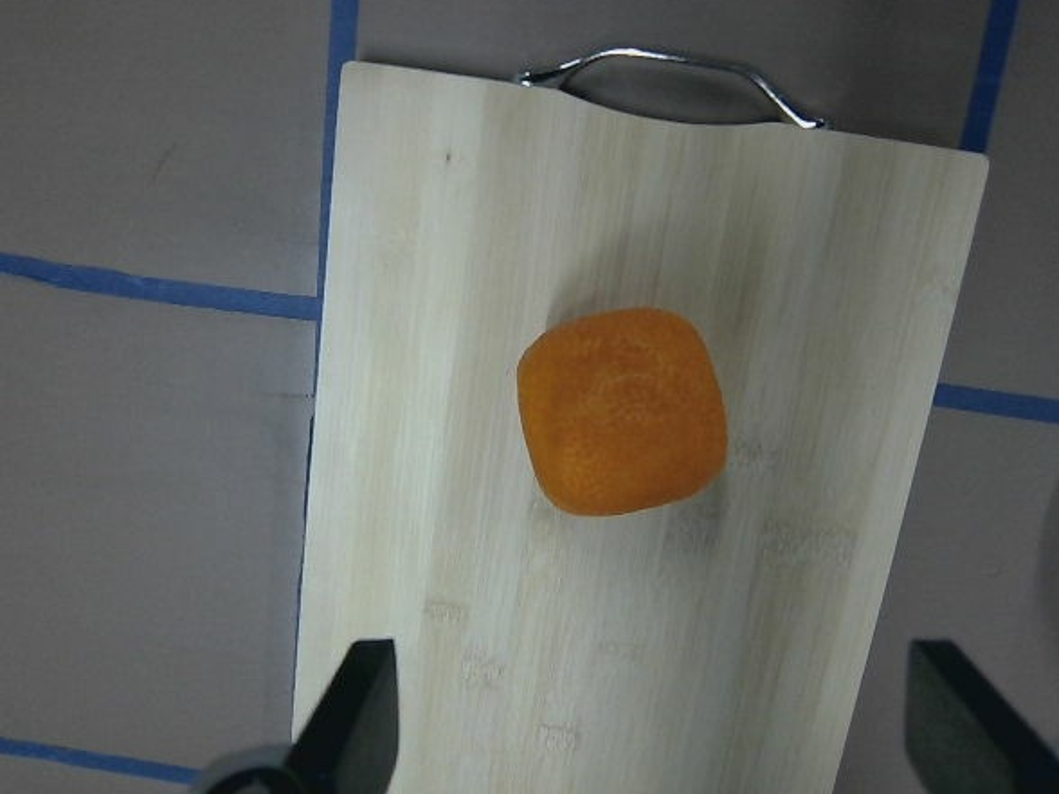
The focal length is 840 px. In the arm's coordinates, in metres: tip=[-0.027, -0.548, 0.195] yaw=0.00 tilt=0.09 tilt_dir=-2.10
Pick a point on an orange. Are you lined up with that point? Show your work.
Orange: pixel (622, 406)
Where the gripper would land: (638, 480)
Error right in the image: about -0.005 m
Error up in the image: about 0.023 m
Image right, in the arm's axes = (cos(yaw), sin(yaw)) = (cos(0.00), sin(0.00)) = (1.000, 0.000)
Image up, in the arm's axes = (-sin(yaw), cos(yaw)) = (0.000, 1.000)
Move = error right * image right + error up * image up = -0.005 * (1.000, 0.000) + 0.023 * (0.000, 1.000) = (-0.005, 0.023) m
New position = tip + move = (-0.027, -0.548) + (-0.005, 0.023) = (-0.032, -0.525) m
Length of the move = sqrt((-0.005)^2 + 0.023^2) = 0.024 m
Lined up (within 0.02 m)? 0.024 >= 0.02, so no
